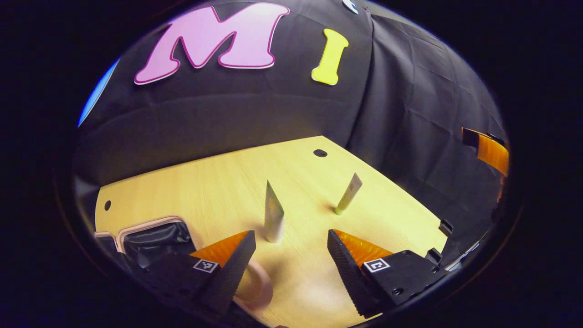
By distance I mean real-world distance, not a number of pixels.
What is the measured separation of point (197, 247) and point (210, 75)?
0.44 metres

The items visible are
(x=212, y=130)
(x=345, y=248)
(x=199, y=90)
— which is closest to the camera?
(x=345, y=248)

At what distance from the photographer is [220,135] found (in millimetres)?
395

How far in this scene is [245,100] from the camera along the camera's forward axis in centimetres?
36.0

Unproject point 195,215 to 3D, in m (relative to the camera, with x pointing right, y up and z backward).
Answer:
(-0.223, -0.130, -0.269)

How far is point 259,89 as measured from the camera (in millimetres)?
357

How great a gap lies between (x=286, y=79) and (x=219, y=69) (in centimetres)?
20.3

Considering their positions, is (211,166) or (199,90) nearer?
(199,90)

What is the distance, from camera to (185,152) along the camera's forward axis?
1.169ft

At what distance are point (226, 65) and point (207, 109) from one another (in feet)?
0.46

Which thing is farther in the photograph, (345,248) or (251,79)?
(251,79)

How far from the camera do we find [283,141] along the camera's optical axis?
56.8cm

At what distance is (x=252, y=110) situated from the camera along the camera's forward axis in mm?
396

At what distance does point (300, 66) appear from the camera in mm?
353

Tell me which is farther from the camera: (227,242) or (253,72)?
(253,72)

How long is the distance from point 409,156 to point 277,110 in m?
0.69

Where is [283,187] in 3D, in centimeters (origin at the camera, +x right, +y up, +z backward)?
(-2.1, -6.7, -39.4)

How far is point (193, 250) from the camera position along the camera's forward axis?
0.18 metres

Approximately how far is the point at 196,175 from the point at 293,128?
388 mm

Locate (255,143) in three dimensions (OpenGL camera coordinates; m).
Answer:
(-0.124, 0.091, -0.496)

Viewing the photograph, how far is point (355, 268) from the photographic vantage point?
63 mm

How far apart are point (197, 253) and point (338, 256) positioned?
0.359ft

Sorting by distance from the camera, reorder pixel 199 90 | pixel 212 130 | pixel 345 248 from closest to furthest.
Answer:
pixel 345 248
pixel 199 90
pixel 212 130
